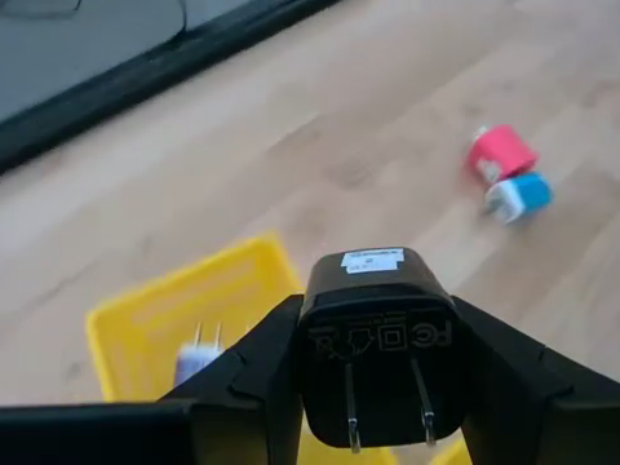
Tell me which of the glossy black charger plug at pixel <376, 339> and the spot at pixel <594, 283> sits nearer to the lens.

glossy black charger plug at pixel <376, 339>

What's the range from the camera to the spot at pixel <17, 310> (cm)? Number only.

29.1

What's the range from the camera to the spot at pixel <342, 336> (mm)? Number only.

80

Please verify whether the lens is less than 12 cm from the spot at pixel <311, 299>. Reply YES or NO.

YES.

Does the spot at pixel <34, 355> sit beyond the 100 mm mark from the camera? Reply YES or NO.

YES.

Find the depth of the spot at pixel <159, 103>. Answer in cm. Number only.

38.1

